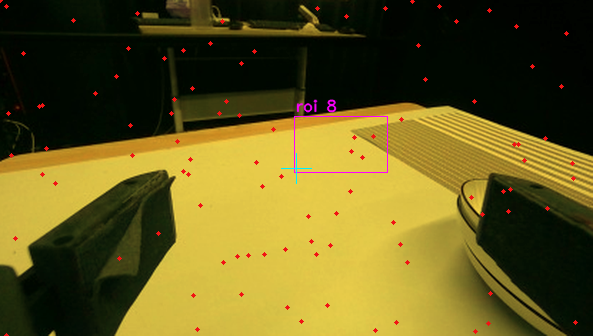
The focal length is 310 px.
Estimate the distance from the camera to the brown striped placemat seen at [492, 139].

0.53 metres

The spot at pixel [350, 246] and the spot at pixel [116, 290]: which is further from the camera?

the spot at pixel [350, 246]

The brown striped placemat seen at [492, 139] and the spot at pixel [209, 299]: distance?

0.52 metres

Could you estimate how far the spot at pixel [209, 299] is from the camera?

0.22 metres

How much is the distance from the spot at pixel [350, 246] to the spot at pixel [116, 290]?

0.24 metres

